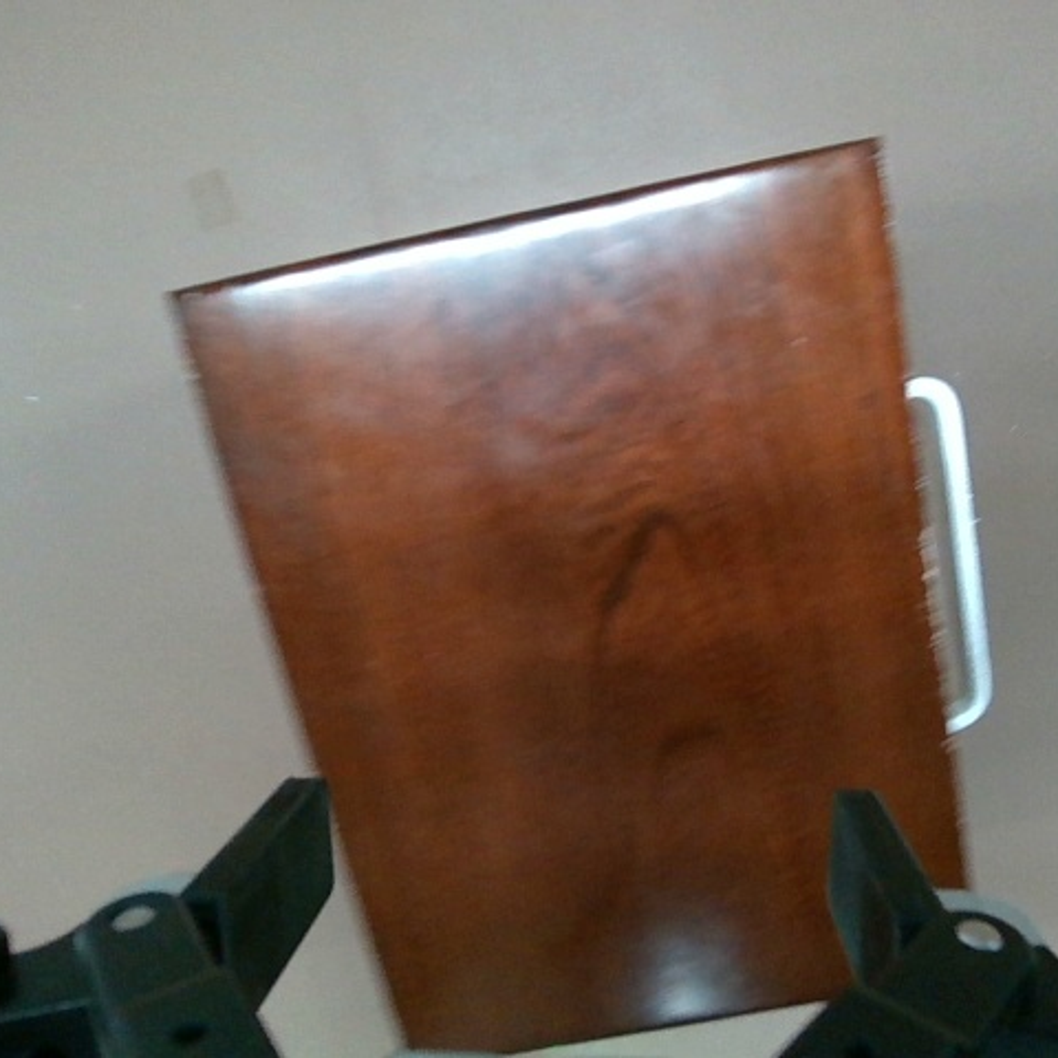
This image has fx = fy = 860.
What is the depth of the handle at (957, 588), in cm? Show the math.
Actual size ≈ 22.6 cm
Edge pixels: (931, 378), (974, 719)
Size in pixels = √((974 − 931)² + (719 − 378)²) = 344 px
Depth = focal length × actual size ÷ size in pixels = 860 × 22.6 ÷ 344 = 56.5 cm
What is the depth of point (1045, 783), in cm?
57.1
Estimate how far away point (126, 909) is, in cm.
11.1
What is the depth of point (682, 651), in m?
0.34
